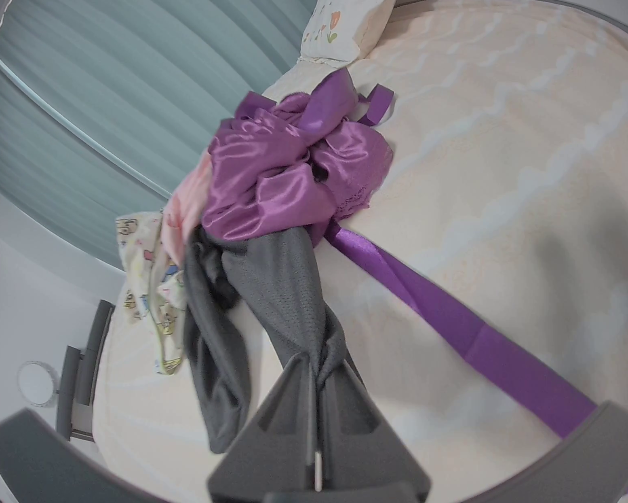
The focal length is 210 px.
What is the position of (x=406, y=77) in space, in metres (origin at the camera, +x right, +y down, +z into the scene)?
(0.115, -0.212, 0.197)

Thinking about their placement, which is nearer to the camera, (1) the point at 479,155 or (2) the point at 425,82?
(1) the point at 479,155

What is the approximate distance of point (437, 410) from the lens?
7.2 centimetres

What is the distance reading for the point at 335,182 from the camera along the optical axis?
144mm

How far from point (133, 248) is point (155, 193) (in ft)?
5.733

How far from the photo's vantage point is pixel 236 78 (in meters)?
0.987

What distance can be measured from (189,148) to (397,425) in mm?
1720

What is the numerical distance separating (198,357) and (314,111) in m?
0.240

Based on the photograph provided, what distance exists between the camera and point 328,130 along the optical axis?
15.2 centimetres

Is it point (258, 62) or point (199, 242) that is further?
point (258, 62)

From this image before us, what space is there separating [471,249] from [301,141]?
0.134m

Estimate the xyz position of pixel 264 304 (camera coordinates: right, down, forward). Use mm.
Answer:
(-29, 31, 121)

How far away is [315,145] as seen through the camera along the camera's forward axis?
0.157 meters

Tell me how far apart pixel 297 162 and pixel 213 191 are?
0.068 meters

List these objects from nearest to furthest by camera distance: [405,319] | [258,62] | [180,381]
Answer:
[405,319], [180,381], [258,62]

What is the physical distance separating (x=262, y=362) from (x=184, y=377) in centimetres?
14.8

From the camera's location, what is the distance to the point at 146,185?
1.380m

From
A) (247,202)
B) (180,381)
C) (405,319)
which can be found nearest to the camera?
(405,319)

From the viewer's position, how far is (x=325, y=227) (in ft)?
0.505

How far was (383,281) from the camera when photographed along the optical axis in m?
0.120

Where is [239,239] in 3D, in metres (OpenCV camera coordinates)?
(-0.052, -0.008, 0.141)

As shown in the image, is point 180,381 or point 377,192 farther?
point 180,381

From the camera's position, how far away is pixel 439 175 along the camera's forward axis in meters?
0.122
